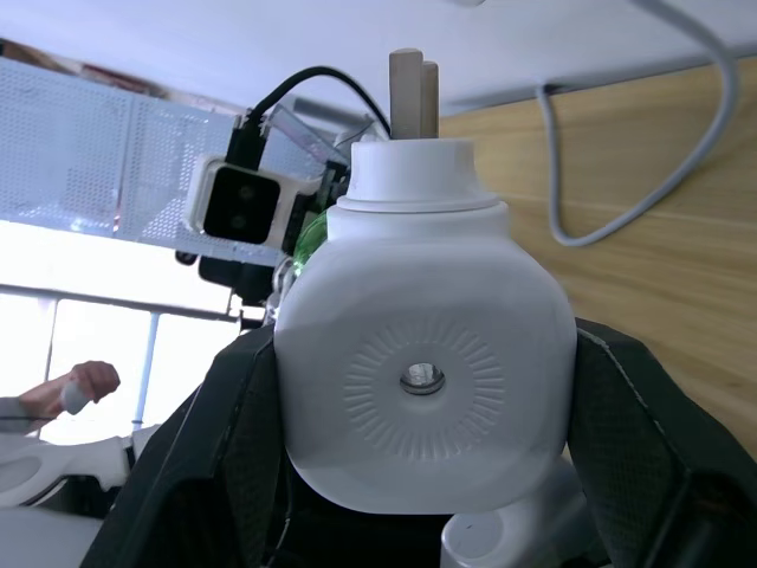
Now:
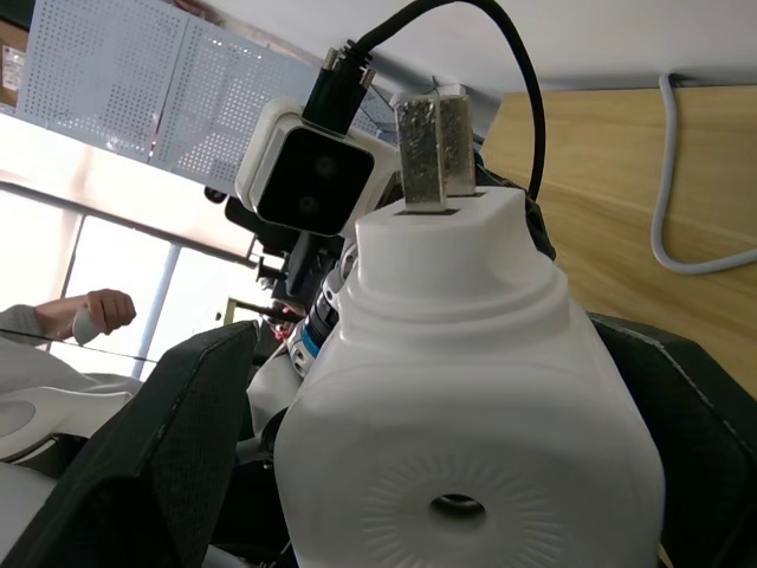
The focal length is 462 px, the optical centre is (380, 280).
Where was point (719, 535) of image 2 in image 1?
on the gripper
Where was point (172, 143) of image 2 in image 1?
[134, 215]
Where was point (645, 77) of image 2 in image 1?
[528, 90]
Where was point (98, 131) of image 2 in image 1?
[61, 216]
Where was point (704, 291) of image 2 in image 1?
[595, 258]
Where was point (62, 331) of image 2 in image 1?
[51, 406]
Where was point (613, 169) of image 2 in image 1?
[517, 171]
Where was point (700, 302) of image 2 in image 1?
[594, 267]
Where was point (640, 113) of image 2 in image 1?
[528, 120]
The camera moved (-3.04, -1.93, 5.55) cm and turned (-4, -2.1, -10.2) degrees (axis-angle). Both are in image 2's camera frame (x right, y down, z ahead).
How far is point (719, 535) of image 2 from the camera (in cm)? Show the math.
Match in image 1: it moves with the camera, so can't triangulate
Depth ≈ 6.3 cm
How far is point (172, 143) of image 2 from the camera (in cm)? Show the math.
Match in image 1: (134, 215)
Lens distortion: small
Without the rotation = (134, 215) rotated by (4, 2.1, 10.2) degrees = (170, 142)
Shift in x = 170 - 172 = -2 px, too small to triangulate
Depth ≈ 143.7 cm
